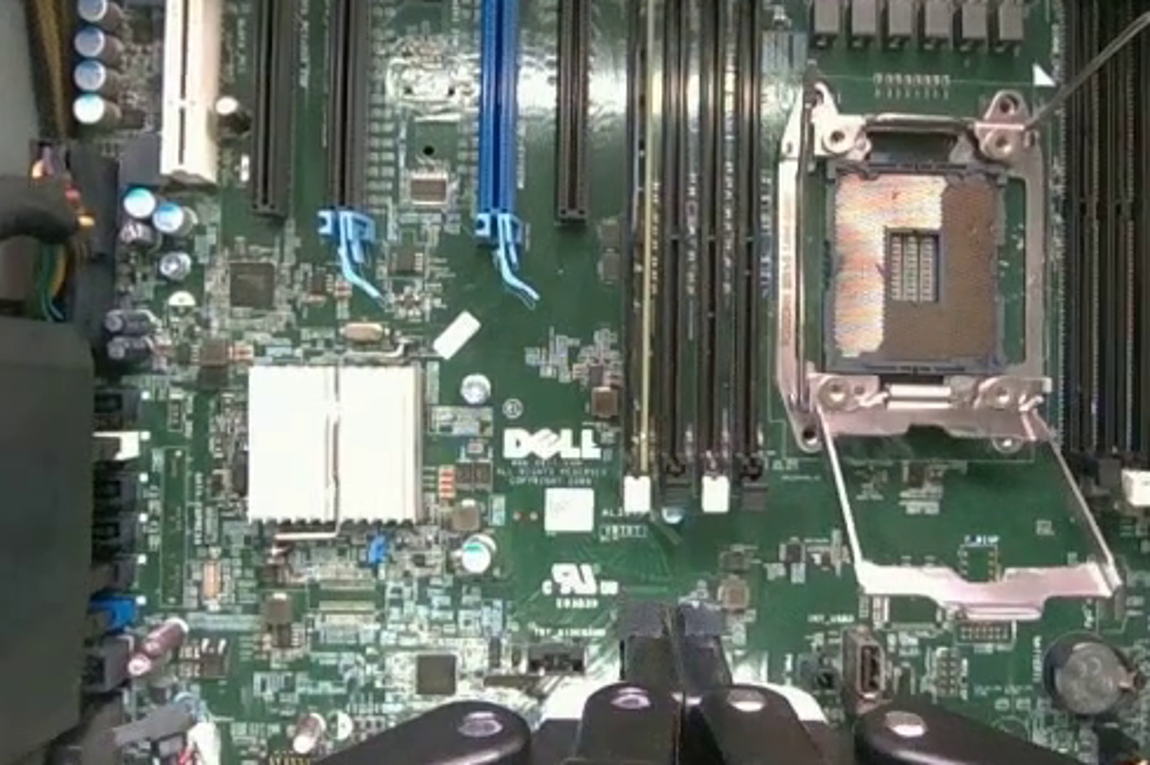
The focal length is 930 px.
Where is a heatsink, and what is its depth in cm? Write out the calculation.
Pixel: (334, 430)
Endpoints: (249, 452), (418, 452)
Apparent size = 418 − 249 = 169 px
Real size ≈ 4.4 cm
Depth = focal length × real size / apparent size = 930 × 4.4 / 169 = 24.2 cm
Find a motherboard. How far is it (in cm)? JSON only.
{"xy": [616, 249], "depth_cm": 25.6}
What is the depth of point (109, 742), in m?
0.24
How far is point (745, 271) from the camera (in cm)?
25.5
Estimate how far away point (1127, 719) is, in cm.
26.1
